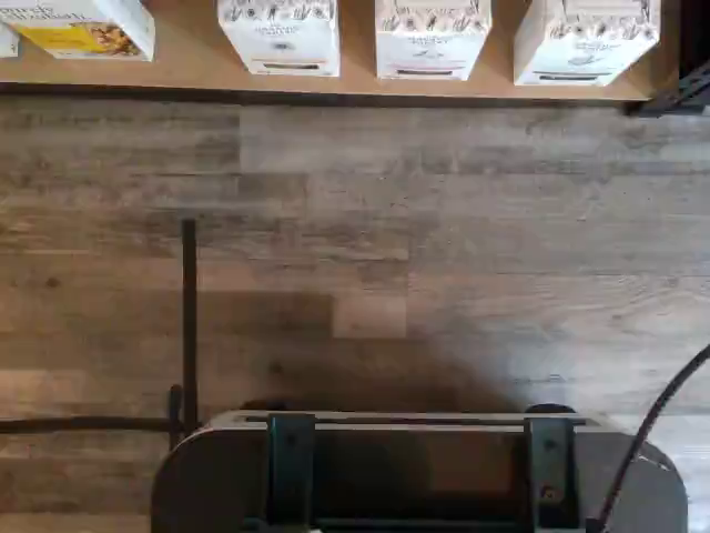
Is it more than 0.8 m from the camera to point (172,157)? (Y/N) Y.
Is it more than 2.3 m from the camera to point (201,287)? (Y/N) N.
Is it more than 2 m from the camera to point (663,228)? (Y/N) N.
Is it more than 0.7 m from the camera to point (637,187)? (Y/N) Y.
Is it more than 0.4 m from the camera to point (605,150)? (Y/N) Y.
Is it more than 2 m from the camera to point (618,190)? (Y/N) N.
